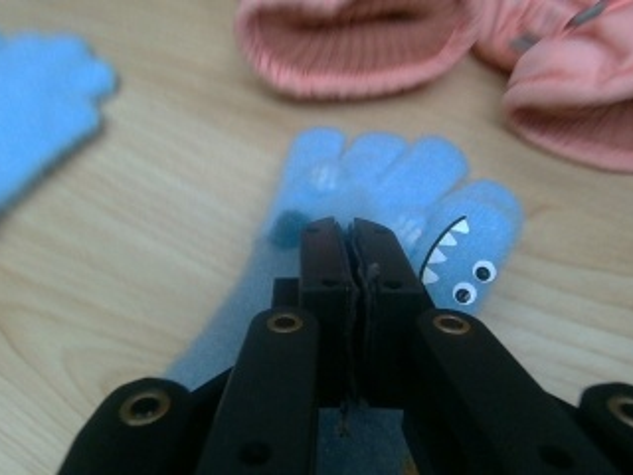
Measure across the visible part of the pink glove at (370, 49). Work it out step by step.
Actual span: about 9.3 cm
Endpoints: (242, 49), (467, 49)
Span in pixels = 467 - 242 = 225 px
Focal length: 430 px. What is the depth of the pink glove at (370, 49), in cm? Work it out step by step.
Depth = focal length * actual span / span in pixels = 430 * 9.3 / 225 = 17.8 cm
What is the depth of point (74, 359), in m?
0.127
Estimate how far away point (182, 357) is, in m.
0.128
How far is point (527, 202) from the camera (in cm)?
16.3
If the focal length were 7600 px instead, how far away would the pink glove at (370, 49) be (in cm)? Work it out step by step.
Depth = focal length * actual span / span in pixels = 7600 * 9.3 / 225 = 314.1 cm
